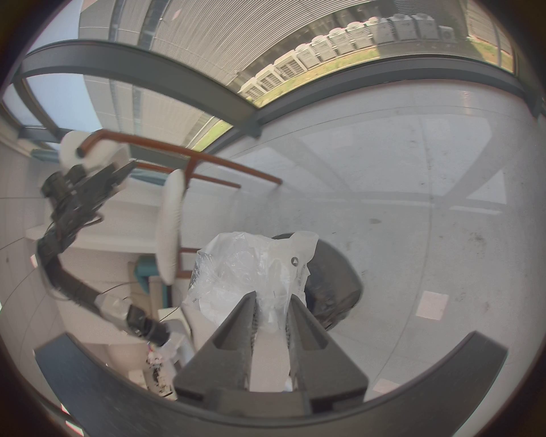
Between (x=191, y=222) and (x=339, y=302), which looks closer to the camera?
(x=339, y=302)

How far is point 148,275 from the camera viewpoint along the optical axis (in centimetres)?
195.7

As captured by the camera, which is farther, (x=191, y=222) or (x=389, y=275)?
(x=191, y=222)

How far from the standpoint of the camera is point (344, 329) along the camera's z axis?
1.301ft

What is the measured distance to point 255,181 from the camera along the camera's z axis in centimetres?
81.0

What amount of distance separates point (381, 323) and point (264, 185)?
75.1 centimetres

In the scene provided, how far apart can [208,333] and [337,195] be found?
1.570 metres

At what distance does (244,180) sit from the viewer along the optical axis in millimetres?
885

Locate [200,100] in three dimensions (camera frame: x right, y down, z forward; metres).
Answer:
(-0.340, -0.561, 0.541)

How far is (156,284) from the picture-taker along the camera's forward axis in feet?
6.890

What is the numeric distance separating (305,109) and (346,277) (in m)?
0.742

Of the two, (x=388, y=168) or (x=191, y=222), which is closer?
(x=388, y=168)

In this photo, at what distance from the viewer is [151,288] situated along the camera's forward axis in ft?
6.686

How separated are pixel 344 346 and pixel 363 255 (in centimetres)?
33.4

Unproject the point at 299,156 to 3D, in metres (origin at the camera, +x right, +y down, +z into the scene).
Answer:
(0.121, -0.273, 0.612)

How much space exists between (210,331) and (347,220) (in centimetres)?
145.5

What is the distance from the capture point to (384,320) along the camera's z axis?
0.318 m

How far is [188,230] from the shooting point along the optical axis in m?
1.650

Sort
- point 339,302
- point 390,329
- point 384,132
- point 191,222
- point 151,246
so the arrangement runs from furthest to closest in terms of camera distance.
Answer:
point 151,246 → point 191,222 → point 384,132 → point 390,329 → point 339,302

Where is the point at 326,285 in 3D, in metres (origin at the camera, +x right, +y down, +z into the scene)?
(0.096, 0.115, 0.236)

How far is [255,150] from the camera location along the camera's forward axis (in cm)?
84.4

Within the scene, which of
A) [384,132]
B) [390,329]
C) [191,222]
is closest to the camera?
[390,329]

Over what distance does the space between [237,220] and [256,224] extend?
0.184 metres
